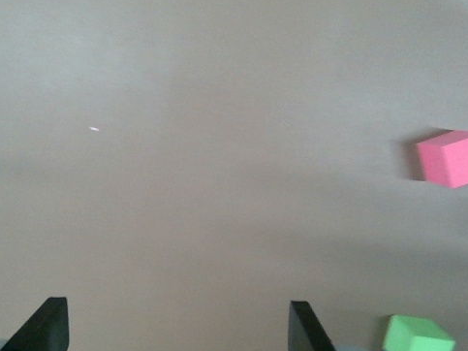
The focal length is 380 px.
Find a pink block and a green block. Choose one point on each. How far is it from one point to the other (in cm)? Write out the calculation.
Pink block: pixel (456, 158), depth ≈ 49.4 cm
Green block: pixel (416, 342), depth ≈ 53.7 cm
Offset in the image plane ≈ 26.5 cm
Depth offset = 53.7 - 49.4 = 4.3 cm
Total distance = √(offset in the image plane² + depth offset²) = √(26.5² + 4.3²) = 26.8 cm
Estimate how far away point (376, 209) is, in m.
0.56
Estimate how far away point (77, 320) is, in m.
0.59
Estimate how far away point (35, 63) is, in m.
0.52
